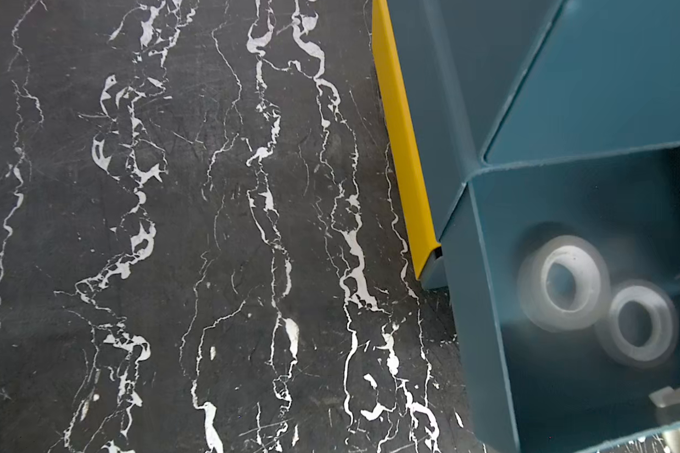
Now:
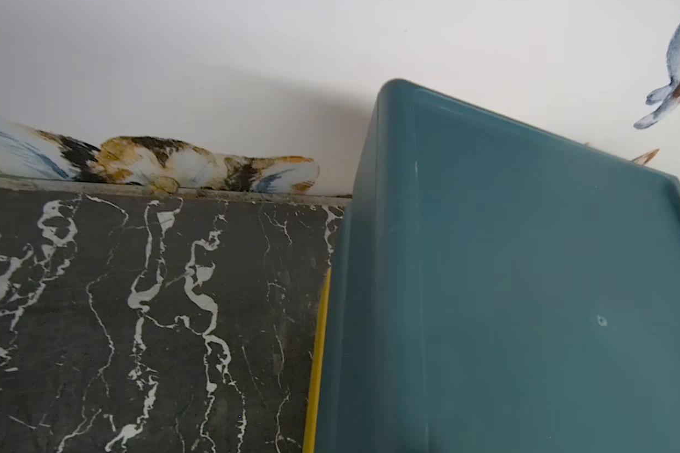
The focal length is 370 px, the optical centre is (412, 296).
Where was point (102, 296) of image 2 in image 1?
[225, 41]
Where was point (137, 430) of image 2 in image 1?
[269, 152]
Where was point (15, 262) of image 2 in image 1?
[154, 10]
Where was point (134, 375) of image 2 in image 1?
[260, 109]
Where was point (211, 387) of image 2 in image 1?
[325, 123]
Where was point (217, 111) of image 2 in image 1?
out of view
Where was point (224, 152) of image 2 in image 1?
out of view
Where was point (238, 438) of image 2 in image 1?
[352, 167]
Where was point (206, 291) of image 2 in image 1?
[312, 39]
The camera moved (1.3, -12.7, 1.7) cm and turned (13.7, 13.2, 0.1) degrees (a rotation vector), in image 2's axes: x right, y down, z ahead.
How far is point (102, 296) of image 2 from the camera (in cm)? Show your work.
Match in image 1: (225, 41)
Lens distortion: small, but non-square pixels can throw off triangulation
Depth by eye ≈ 28.9 cm
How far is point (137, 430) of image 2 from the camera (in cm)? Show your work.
Match in image 1: (269, 152)
Lens distortion: small, but non-square pixels can throw off triangulation
Depth by eye ≈ 26.1 cm
